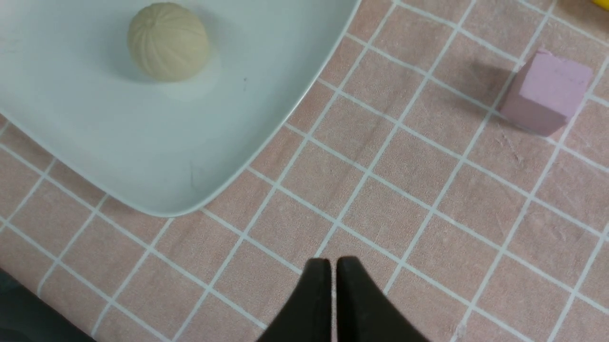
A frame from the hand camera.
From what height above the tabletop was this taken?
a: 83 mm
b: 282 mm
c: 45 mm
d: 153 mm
b
